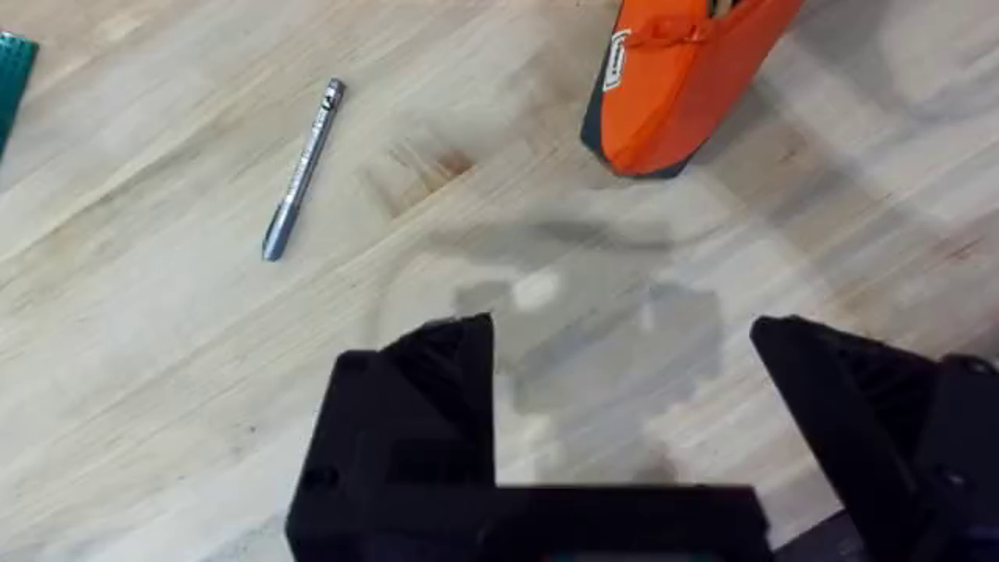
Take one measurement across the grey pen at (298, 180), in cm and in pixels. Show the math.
True span ≈ 14.3 cm
Edges: (267, 259), (339, 79)
Apparent span = √((339 - 267)² + (259 - 79)²) = 194 px
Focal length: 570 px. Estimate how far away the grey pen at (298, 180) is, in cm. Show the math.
Distance from the camera = focal length × true span / apparent span = 570 × 14.3 / 194 = 42.0 cm
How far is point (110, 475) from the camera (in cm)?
43.9
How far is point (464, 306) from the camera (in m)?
0.42
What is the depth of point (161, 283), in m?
0.43
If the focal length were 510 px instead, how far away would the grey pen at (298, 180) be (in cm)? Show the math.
Distance from the camera = focal length × true span / apparent span = 510 × 14.3 / 194 = 37.6 cm
